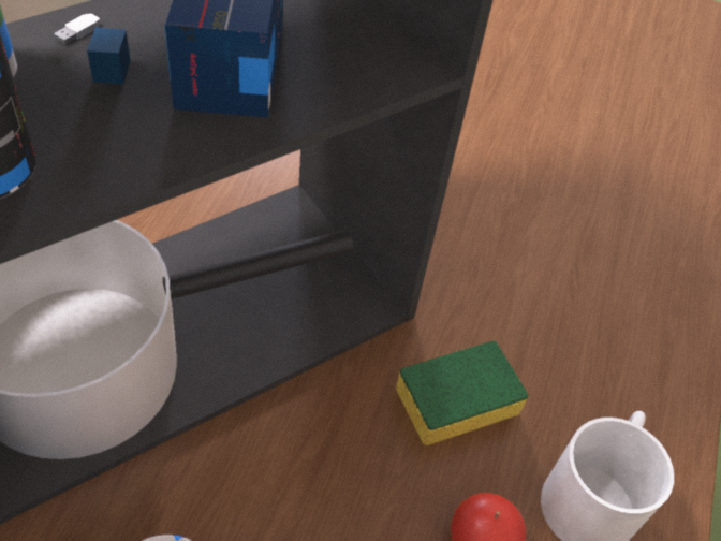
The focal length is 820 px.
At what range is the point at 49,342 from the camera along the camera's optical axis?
0.80m

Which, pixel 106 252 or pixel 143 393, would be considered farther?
pixel 106 252

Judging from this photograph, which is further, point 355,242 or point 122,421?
point 355,242

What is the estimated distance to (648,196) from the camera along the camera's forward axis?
1028 mm

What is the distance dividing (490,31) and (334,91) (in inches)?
27.12

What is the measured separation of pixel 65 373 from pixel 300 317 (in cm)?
23.8

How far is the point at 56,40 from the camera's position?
2.010 ft

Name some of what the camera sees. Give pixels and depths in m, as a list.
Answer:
- sponge (460, 392): 0.782 m
- plug (77, 28): 0.613 m
- pot (82, 335): 0.806 m
- box (223, 55): 0.537 m

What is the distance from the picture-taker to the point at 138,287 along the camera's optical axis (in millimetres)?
817

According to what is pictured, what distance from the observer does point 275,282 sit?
0.88 m

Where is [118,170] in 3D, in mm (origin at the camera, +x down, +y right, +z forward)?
(-66, -159, 533)

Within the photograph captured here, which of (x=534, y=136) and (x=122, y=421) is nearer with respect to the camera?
(x=122, y=421)

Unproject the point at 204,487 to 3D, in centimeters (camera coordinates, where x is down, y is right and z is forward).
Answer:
(19.6, -14.1, 73.4)

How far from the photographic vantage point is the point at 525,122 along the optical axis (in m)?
1.10

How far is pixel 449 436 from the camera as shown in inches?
30.90

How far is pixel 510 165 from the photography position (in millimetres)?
1041

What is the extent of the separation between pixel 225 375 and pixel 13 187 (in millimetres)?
343

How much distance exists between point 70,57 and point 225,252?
1.090ft
